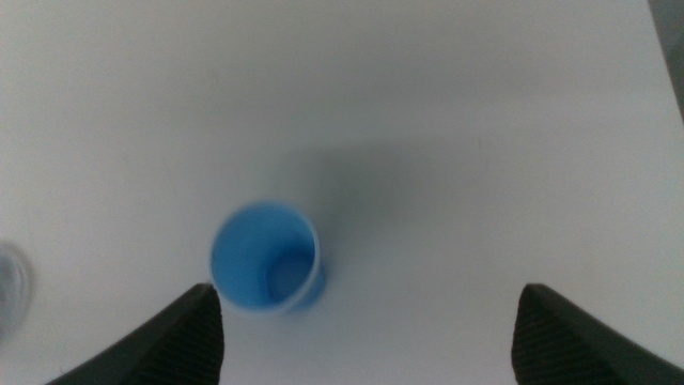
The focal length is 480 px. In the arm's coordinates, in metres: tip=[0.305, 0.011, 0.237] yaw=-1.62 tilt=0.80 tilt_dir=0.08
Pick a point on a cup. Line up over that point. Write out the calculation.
Cup: pixel (267, 272)
Going straight down, the gripper lands: below the image
Offset right in the image ≈ -0.095 m
Offset up in the image ≈ 0.083 m
Image right, in the arm's axes = (cos(yaw), sin(yaw)) = (cos(-1.62), sin(-1.62)) = (-0.049, -0.999)
Image up, in the arm's axes = (-sin(yaw), cos(yaw)) = (0.999, -0.049)
Move = offset right × image right + offset up × image up = -0.095 × (-0.049, -0.999) + 0.083 × (0.999, -0.049) = (0.088, 0.091) m
Target = tip + move = (0.305, 0.011) + (0.088, 0.091) = (0.393, 0.102) m
Length of the move = √(0.088² + 0.091²) = 0.127 m
Lined up before moving (within 0.02 m)? 0.127 ≥ 0.02, so no
